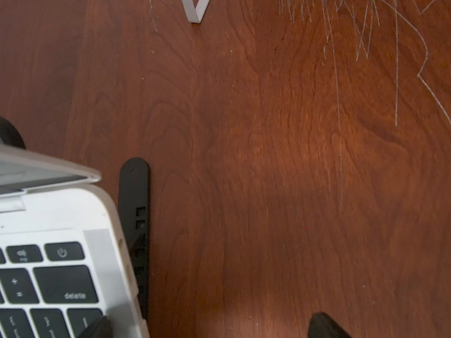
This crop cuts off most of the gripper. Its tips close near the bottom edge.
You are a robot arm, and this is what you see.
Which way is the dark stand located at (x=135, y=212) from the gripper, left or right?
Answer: left
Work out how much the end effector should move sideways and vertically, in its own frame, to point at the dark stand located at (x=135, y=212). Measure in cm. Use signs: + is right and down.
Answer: -7.0, 2.2
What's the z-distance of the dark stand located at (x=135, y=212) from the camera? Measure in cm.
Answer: 21.3
